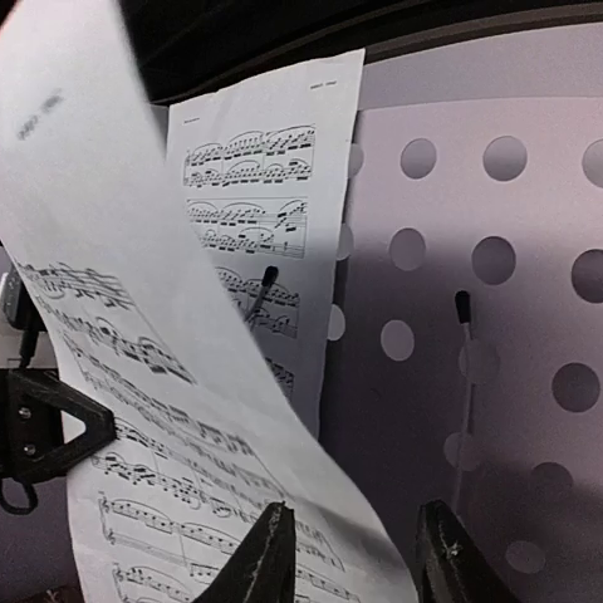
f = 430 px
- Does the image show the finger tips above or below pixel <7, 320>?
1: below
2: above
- 1: below
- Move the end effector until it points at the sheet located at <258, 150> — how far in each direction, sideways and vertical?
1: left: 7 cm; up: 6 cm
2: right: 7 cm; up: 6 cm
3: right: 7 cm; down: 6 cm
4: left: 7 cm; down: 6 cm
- 1: left: 7 cm; up: 6 cm
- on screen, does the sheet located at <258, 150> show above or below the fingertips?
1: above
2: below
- 1: above
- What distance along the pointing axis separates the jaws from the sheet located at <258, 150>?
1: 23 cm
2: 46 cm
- 1: 23 cm
